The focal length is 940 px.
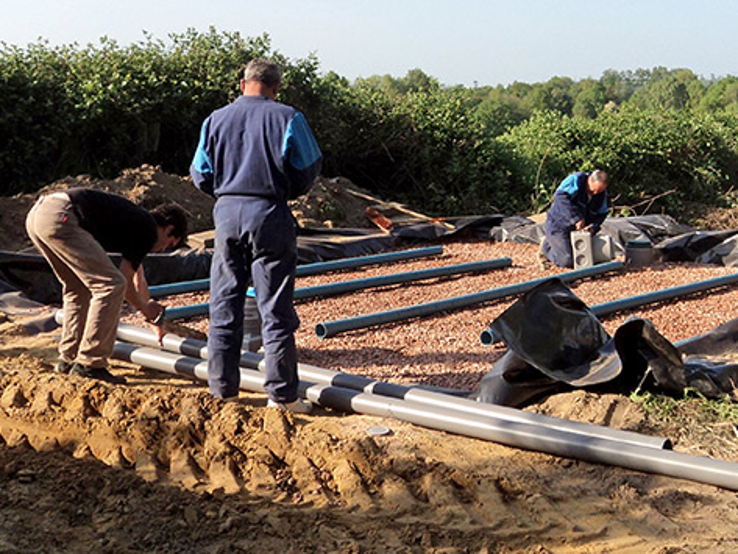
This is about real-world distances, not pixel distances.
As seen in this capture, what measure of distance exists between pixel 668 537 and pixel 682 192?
15.0 m

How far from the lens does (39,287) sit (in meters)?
7.89

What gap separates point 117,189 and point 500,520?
8164 millimetres

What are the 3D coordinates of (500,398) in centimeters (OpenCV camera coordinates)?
(64, 60, 457)

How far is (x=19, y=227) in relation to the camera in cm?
957

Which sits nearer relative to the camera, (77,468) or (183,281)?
(77,468)

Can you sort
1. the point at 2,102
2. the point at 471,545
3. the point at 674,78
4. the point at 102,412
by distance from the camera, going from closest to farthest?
the point at 471,545 < the point at 102,412 < the point at 2,102 < the point at 674,78

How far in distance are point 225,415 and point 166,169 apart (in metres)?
10.1

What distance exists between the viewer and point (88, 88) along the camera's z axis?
40.6 ft

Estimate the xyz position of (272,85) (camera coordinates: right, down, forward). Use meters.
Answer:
(-0.46, -0.91, 4.50)

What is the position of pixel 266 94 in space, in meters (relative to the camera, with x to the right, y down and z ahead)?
(-0.49, -0.87, 4.49)

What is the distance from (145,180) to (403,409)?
7.18m

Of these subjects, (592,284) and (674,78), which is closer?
(592,284)

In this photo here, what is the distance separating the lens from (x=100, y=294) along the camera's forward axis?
4978 millimetres

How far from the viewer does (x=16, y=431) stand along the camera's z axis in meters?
4.34

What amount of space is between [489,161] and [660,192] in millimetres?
3476

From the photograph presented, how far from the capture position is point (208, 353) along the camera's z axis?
16.0ft

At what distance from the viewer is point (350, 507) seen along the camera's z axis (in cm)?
344

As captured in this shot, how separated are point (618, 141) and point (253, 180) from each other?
1285cm

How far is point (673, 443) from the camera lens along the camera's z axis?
403 centimetres

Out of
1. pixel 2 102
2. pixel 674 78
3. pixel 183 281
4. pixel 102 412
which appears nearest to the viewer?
pixel 102 412

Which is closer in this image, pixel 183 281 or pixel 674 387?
pixel 674 387

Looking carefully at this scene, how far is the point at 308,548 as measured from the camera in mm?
3042
